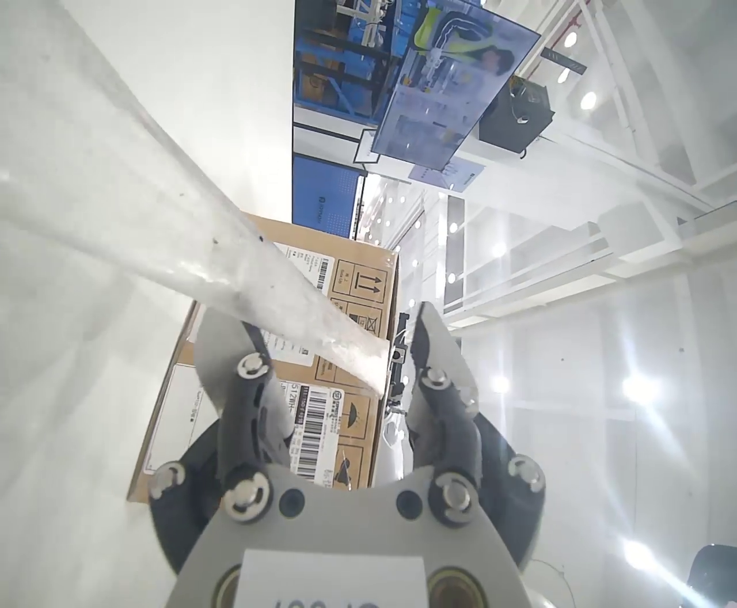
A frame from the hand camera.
depth to the point at column 566, row 197 (feet) = 12.1
shallower of the point at column 314, row 426 and the point at column 539, row 228 = point at column 314, row 426
sensor-to-point at column 586, row 519 distance (feet) = 11.4
the point at column 567, row 493 vs the point at column 149, row 455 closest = point at column 149, row 455
